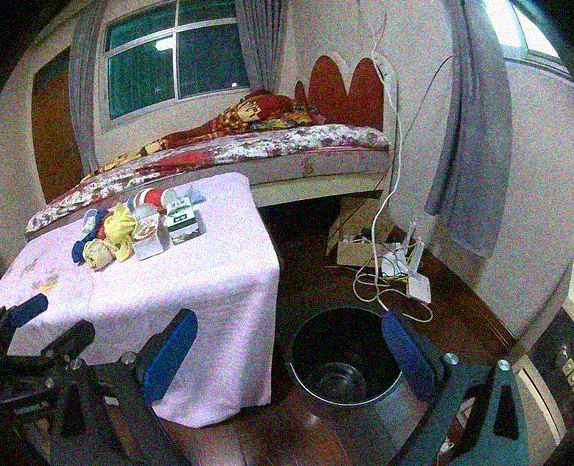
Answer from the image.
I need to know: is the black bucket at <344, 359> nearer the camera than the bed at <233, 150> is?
Yep.
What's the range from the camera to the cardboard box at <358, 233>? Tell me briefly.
109.9 centimeters.
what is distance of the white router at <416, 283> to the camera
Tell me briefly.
Approximately 76.3 centimeters.
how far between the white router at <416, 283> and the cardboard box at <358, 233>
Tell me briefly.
It comes to 42.4 centimeters.
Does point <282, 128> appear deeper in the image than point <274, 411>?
Yep.
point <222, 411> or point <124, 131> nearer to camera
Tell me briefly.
point <222, 411>
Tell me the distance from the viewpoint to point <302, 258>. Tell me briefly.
It's roughly 102.1 centimeters from the lens.
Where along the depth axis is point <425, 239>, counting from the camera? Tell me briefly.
I'd say 88.7 centimeters.
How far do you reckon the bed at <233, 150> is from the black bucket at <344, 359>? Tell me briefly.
Straight line: 78.7 centimeters.
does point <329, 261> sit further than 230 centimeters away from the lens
Nope.
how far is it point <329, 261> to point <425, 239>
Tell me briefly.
Roughly 47.6 centimeters in a straight line.
